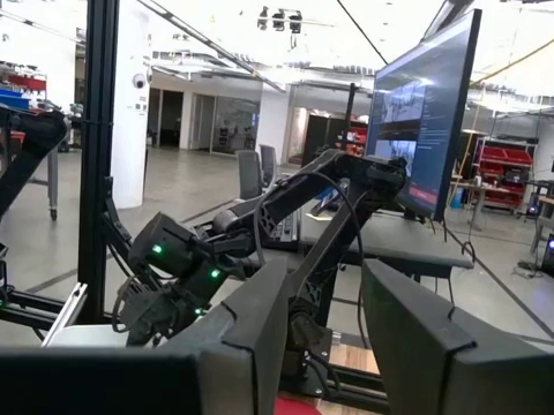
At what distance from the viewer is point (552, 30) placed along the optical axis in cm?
371.4

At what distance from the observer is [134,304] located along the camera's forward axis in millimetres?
496

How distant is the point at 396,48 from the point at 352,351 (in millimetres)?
4362

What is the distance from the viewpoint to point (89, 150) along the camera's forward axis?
600 millimetres

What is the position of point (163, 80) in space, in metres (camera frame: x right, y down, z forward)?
(-1.566, -1.761, 5.230)

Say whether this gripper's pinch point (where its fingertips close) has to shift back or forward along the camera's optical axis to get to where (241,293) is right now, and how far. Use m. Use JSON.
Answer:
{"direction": "back", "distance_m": 0.028}

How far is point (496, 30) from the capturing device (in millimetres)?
3786

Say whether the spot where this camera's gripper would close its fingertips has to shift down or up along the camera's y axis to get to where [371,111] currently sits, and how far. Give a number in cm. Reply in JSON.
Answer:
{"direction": "up", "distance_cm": 36.6}

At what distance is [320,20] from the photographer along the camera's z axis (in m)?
4.57

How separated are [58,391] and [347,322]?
8.748ft

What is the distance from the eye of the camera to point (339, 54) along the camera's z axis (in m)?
4.75

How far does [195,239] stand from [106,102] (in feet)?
0.89

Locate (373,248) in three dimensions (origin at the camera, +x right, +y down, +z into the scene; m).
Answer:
(0.256, 0.109, 0.983)

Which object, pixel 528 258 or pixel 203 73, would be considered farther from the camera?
pixel 203 73

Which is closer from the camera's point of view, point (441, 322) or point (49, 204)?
point (441, 322)

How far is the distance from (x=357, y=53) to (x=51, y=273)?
4115 mm

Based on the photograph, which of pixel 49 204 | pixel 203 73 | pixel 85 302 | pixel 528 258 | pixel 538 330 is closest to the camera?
pixel 85 302

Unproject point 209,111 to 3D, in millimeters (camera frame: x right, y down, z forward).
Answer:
(-950, -1363, 5344)

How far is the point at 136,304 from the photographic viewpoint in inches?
19.51

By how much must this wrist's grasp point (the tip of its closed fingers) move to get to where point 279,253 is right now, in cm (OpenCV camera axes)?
(-0.6, 10.9, 94.3)

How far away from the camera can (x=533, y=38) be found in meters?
3.79

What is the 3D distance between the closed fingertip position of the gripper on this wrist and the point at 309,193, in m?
0.44

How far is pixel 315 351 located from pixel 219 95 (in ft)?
16.31

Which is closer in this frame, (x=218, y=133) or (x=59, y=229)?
(x=59, y=229)

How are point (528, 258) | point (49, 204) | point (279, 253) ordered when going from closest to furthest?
point (279, 253)
point (49, 204)
point (528, 258)

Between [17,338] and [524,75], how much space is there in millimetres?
5511

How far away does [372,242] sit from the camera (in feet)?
3.36
